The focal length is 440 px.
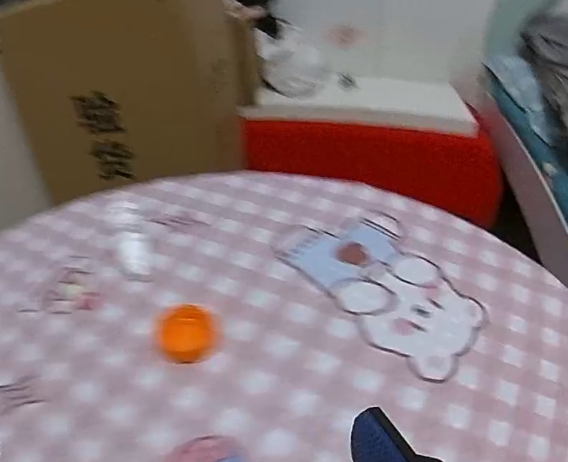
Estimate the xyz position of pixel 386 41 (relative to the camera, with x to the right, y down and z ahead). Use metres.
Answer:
(0.369, -0.633, 1.364)

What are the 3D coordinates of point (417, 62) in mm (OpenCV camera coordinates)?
(480, -575, 1392)

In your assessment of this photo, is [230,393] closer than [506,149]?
Yes

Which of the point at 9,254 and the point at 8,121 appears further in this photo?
the point at 8,121

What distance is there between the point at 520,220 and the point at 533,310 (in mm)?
1172

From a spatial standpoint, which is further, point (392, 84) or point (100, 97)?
point (392, 84)

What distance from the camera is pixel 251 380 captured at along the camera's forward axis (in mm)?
205

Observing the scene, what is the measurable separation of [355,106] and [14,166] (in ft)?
3.009

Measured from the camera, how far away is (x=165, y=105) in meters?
0.847

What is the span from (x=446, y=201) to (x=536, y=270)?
105.2 cm

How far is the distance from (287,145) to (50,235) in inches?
38.45

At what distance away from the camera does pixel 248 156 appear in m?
1.253

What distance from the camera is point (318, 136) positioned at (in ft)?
3.938

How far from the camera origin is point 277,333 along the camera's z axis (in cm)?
22.7

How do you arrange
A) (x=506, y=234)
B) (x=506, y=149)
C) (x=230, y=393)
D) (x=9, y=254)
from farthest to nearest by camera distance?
(x=506, y=234)
(x=506, y=149)
(x=9, y=254)
(x=230, y=393)

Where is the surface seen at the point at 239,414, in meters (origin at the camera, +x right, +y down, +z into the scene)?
(-0.018, 0.084, 0.190)

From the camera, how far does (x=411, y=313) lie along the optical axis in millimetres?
238

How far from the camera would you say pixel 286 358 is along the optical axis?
215 mm

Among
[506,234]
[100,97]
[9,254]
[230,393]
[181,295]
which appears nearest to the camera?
[230,393]

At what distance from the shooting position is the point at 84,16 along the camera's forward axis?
71.4cm

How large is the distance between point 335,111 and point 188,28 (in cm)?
56.6

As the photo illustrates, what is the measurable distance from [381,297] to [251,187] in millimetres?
136

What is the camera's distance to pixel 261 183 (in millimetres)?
336
